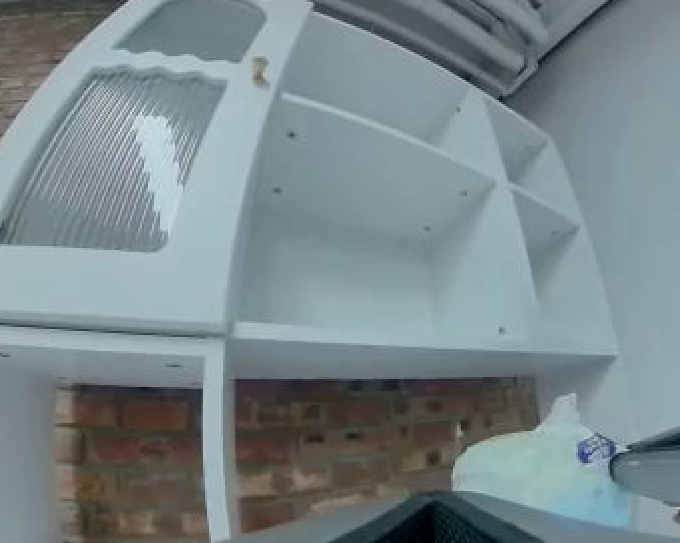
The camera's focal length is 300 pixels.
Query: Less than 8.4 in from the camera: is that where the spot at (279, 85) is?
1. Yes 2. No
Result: 2.
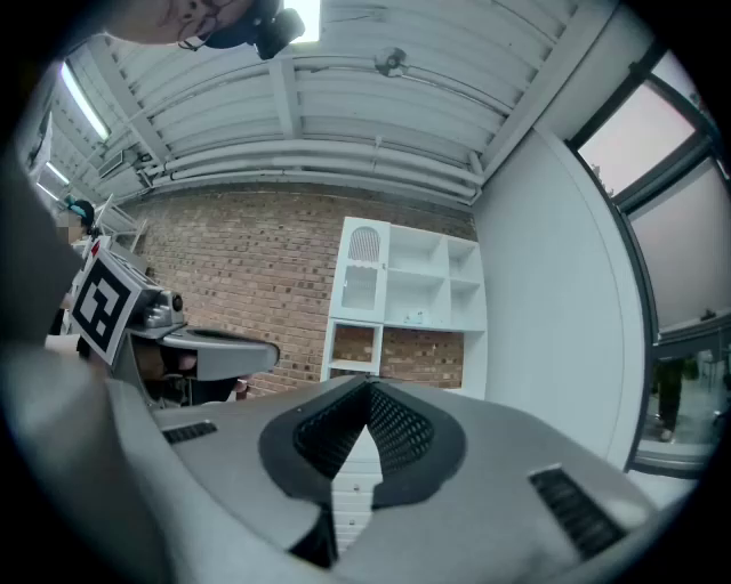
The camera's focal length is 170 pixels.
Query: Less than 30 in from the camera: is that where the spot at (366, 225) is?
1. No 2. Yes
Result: 1.
